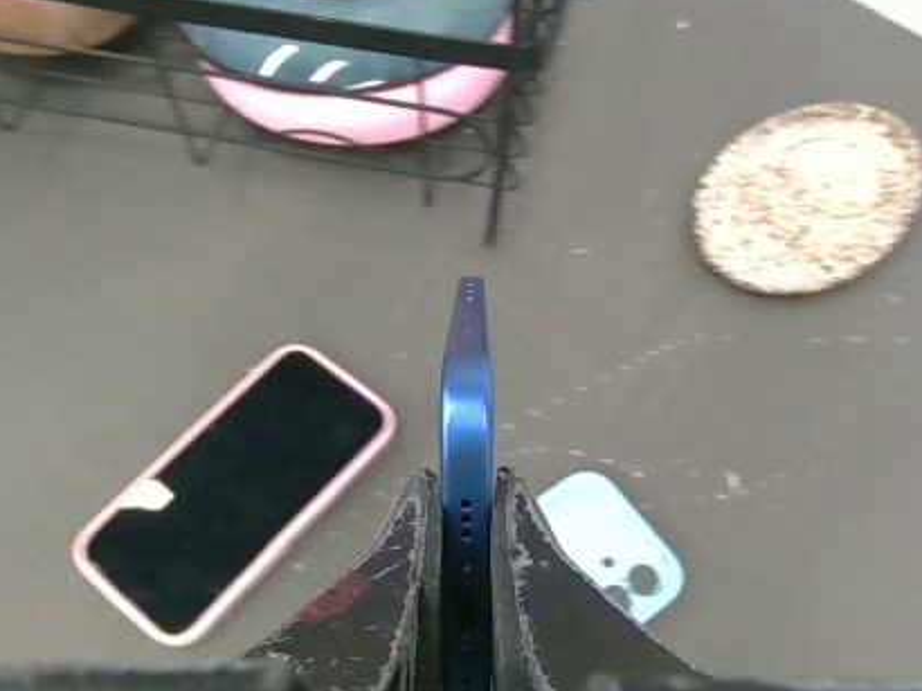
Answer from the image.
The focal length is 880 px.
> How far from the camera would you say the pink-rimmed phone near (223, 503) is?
The pink-rimmed phone near (223, 503) sits about 41.8 centimeters away.
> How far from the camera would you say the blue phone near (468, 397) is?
The blue phone near (468, 397) sits about 12.7 centimeters away.
